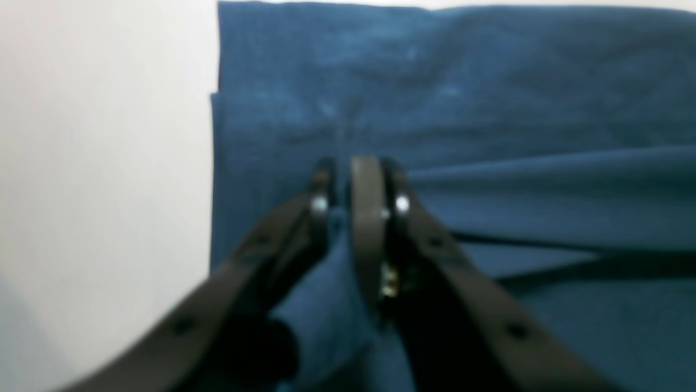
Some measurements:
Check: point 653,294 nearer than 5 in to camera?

No

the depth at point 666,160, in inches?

6.2 in

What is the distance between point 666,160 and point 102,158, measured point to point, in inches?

8.7 in

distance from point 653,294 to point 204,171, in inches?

7.3 in

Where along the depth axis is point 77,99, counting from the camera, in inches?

5.5 in

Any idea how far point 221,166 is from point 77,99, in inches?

2.2 in

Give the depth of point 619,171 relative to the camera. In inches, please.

6.1 in

